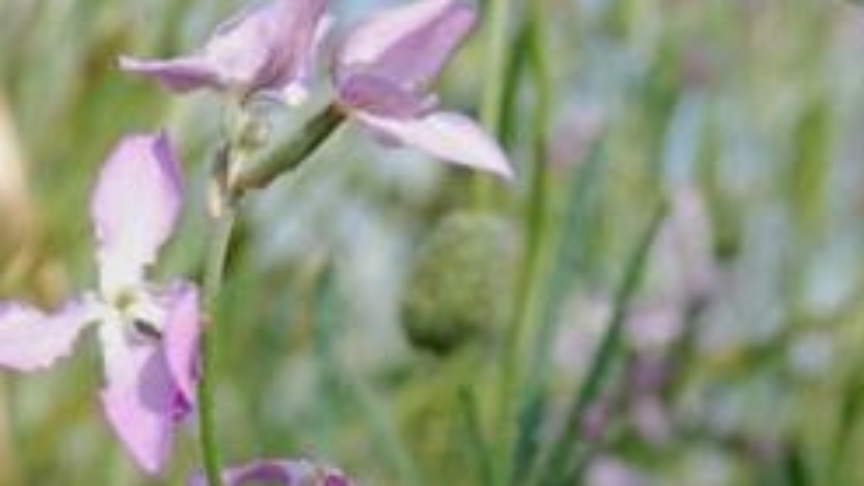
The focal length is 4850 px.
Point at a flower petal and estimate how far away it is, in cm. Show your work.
Position in the image: (253, 47)
Opposite edges: (162, 85), (323, 15)
Apparent size = √((323 - 162)² + (85 - 15)²) = 176 px
Real size ≈ 1.6 cm
Depth = focal length × real size / apparent size = 4850 × 1.6 / 176 = 44.1 cm
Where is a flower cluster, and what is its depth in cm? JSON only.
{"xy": [173, 382], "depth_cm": 44.6}
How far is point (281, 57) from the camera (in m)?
0.449
